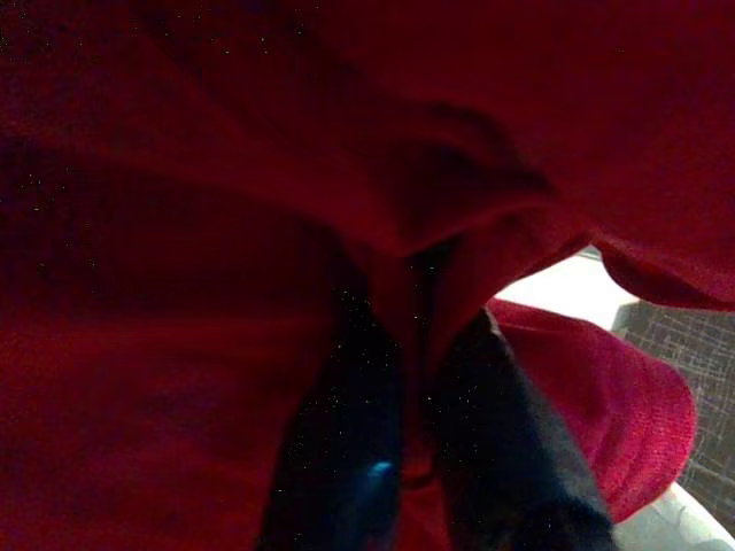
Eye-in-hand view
Find the distance between point column 187, row 304 and the camera.
A) 8.0 cm
B) 2.3 cm
C) 4.3 cm
Answer: A
Camera distance of point column 440, row 335?
A) 4.1 cm
B) 6.7 cm
C) 2.5 cm
D) 1.6 cm
Answer: B
distance camera point column 74, row 210
A) 4.5 cm
B) 7.0 cm
Answer: B
please estimate depth for point column 139, row 431
A) 1.2 cm
B) 8.8 cm
C) 2.3 cm
D) 4.5 cm
Answer: B
need distance point column 187, row 304 to point column 139, row 431
A) 2.8 cm
B) 6.2 cm
C) 13.7 cm
Answer: A
If I'm looking through this camera, how far away is point column 232, row 311?
A) 8.2 cm
B) 17.3 cm
C) 3.9 cm
Answer: A
Find the distance between point column 117, row 357 and point column 74, row 210.
A) 2.7 cm
B) 1.3 cm
Answer: A
